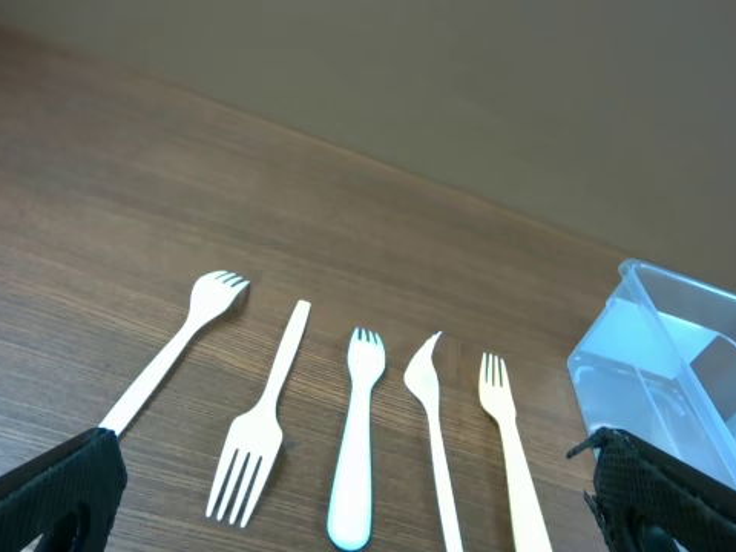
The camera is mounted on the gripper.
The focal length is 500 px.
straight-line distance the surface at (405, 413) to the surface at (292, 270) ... 5.7 in.
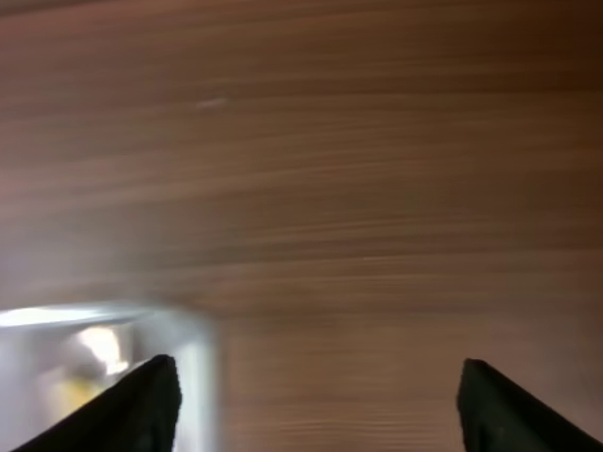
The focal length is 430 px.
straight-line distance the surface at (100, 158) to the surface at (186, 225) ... 3.5 in.
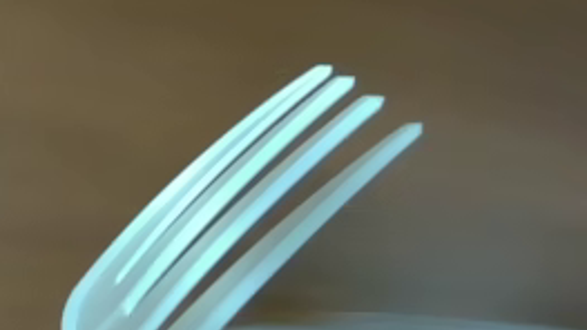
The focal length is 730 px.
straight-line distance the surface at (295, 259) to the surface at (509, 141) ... 5.1 in.
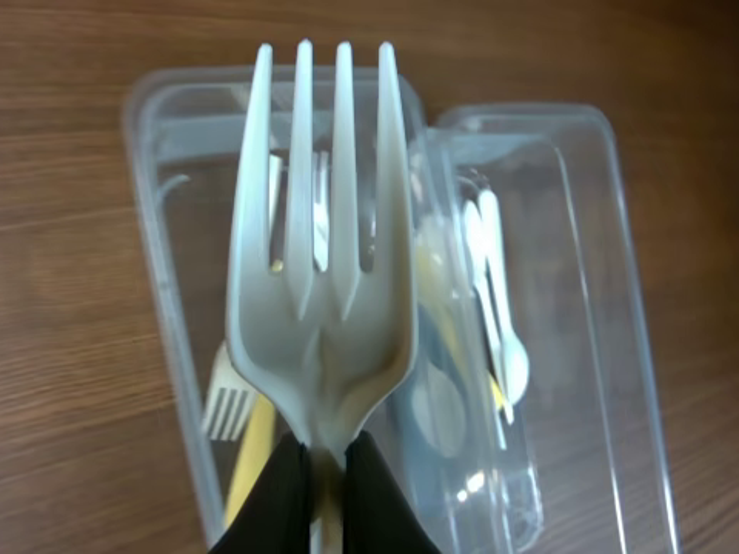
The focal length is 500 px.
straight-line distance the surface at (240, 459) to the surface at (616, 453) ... 13.2 in.
